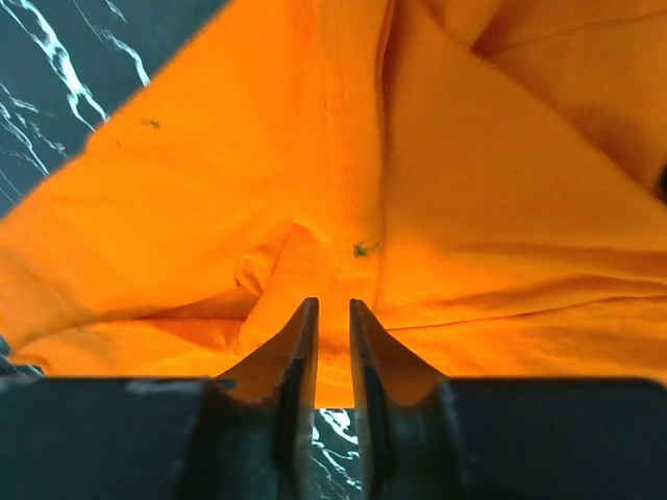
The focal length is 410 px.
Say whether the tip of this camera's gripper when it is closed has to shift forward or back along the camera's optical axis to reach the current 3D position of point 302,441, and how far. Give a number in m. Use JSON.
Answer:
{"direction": "back", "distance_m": 0.066}

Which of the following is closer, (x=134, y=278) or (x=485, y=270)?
(x=485, y=270)

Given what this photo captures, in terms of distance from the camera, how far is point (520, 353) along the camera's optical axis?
0.17 metres

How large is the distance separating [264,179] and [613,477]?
16.4 cm

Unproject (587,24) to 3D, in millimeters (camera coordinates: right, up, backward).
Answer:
(65, 60, -104)

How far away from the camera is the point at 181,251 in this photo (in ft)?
0.74

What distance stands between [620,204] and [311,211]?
10.6 centimetres

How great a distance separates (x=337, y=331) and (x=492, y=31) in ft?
0.46

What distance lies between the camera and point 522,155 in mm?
125

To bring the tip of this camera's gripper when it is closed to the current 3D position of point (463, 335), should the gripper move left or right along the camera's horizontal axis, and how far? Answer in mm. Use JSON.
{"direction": "right", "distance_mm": 56}

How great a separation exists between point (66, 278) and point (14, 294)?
0.10 m

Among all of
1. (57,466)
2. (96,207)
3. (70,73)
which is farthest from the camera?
(96,207)

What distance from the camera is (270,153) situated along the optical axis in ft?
0.56

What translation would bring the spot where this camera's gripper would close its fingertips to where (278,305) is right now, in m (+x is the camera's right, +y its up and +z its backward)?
(-0.026, -0.005, -0.046)

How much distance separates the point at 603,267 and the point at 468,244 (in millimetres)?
43

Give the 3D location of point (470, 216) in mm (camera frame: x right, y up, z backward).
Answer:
(46, 13, -141)

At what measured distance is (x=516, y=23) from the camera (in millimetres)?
111

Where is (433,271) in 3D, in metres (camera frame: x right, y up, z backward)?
(0.037, -0.007, -0.158)

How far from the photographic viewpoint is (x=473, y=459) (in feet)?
0.10

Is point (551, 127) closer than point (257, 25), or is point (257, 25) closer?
point (551, 127)

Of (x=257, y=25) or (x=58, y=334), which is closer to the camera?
(x=257, y=25)

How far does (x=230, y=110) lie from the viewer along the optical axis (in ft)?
0.54

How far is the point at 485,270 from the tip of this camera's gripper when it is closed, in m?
0.06

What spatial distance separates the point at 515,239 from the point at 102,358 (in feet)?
1.25

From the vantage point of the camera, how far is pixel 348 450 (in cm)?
30.2

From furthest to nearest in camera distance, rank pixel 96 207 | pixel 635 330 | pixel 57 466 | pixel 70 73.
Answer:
pixel 96 207 → pixel 70 73 → pixel 635 330 → pixel 57 466

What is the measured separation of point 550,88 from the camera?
115 millimetres
